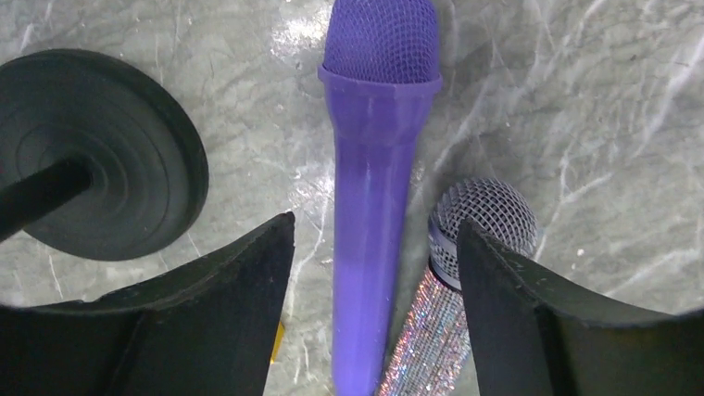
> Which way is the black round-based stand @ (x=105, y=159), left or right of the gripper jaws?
left
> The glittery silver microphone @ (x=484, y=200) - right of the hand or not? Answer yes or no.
yes
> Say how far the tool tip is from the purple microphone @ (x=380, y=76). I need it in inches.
About 2.1 in straight-line.
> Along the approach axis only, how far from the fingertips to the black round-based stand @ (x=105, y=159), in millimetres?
Still 42 mm.
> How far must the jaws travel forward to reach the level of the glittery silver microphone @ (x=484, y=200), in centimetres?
That'd be 2.0 cm.
